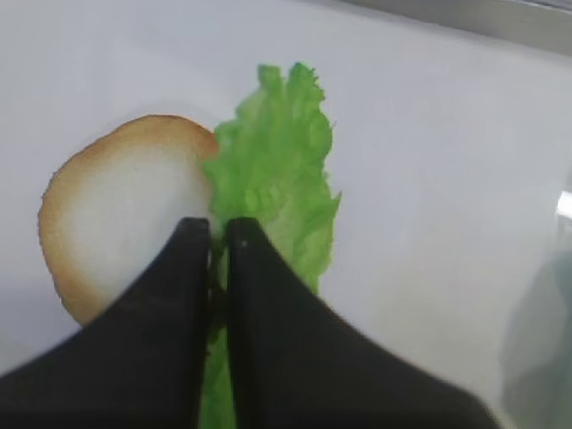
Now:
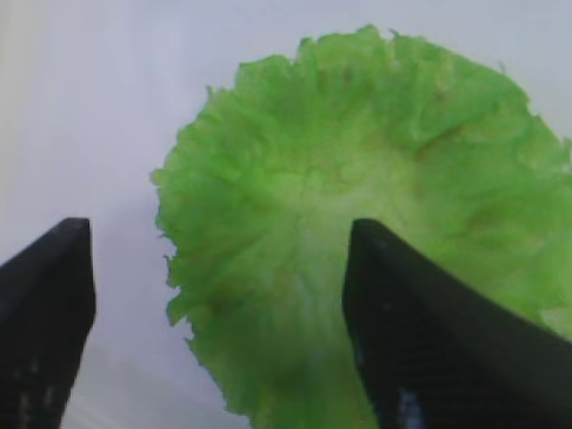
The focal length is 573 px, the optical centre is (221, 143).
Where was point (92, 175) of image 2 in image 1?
out of view
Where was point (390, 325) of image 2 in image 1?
on the gripper
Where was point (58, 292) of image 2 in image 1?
on the gripper
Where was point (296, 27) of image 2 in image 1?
[148, 89]
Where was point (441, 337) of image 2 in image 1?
on the gripper
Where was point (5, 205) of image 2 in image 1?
out of view
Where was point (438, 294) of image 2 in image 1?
on the gripper
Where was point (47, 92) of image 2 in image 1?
out of view
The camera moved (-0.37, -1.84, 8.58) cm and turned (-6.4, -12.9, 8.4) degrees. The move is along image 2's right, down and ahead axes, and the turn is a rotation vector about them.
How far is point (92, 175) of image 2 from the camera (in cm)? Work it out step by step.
In image 1: out of view, so can't triangulate
Estimated depth ≈ 23.4 cm
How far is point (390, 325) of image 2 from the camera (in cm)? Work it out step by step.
In image 1: it moves with the camera, so can't triangulate
Estimated depth ≈ 9.5 cm
